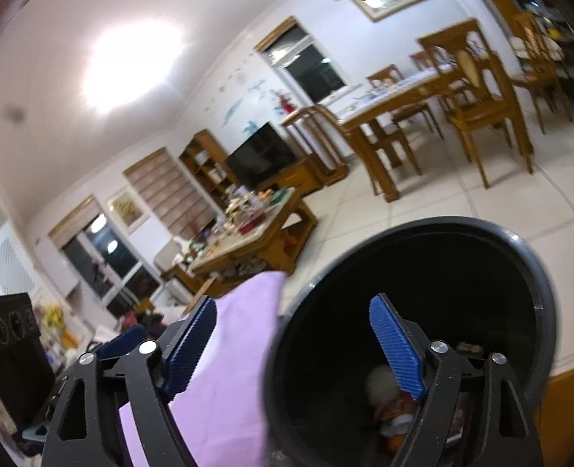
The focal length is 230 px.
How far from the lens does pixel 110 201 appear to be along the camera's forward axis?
10.908 ft

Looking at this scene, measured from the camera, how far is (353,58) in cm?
257.2

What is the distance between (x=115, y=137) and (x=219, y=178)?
7.481ft

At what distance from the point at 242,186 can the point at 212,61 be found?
8.069 ft

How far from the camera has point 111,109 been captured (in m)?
2.28

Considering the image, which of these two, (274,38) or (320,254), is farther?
(274,38)

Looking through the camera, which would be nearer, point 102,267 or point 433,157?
point 433,157

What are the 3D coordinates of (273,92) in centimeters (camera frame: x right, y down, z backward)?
(-23.2, -230.1, -337.1)

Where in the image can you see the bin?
(533,267)

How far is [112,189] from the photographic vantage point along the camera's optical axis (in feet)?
11.11

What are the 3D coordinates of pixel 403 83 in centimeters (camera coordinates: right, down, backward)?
(90.6, -119.2, -142.7)

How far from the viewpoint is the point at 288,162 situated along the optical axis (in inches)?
143.28

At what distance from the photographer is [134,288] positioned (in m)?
3.33

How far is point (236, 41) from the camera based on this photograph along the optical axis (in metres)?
2.92

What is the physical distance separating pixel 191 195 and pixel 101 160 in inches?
81.92

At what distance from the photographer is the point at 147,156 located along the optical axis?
159.27 inches

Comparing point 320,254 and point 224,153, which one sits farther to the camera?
point 224,153

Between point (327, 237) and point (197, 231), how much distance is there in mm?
3165
